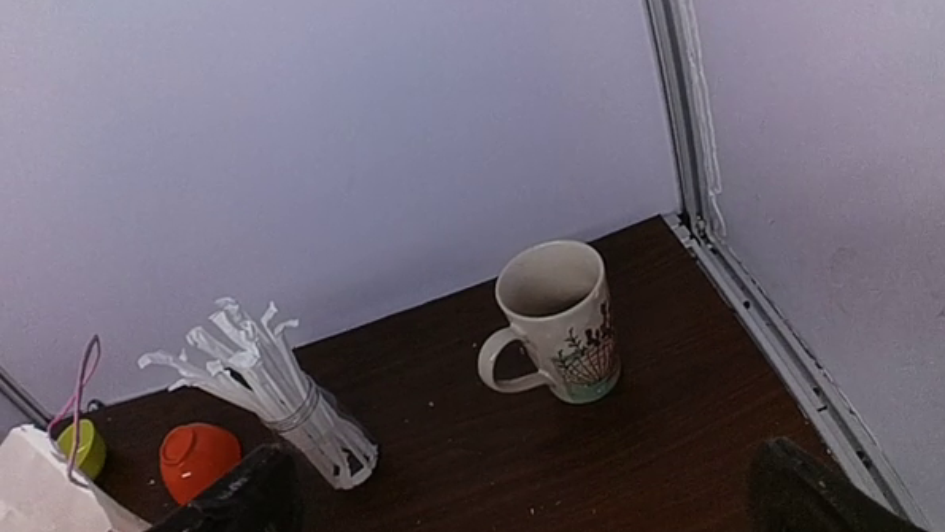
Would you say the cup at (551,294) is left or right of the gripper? right
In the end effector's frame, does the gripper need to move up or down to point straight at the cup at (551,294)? down
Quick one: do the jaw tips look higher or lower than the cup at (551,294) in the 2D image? lower
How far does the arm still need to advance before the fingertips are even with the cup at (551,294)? approximately 13.1 inches
